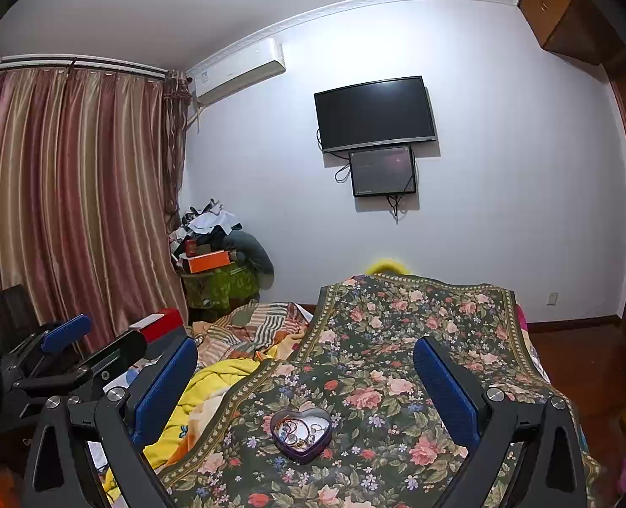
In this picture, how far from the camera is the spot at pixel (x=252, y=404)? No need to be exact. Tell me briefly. 0.4 m, roughly.
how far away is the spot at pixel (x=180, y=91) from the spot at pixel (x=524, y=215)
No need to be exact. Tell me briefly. Around 2.9 m.
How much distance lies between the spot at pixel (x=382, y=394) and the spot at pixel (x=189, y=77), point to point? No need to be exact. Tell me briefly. About 2.8 m, straight-line.
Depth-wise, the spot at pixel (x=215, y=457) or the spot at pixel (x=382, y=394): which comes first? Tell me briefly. The spot at pixel (x=215, y=457) is closer.
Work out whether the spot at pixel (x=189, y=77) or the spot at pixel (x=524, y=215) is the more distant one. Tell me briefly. The spot at pixel (x=189, y=77), by depth.
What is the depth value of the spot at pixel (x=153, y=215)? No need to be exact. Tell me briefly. Close to 1.7 m.
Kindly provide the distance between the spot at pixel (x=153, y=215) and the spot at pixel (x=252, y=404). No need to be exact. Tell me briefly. Estimated: 1.8 m.
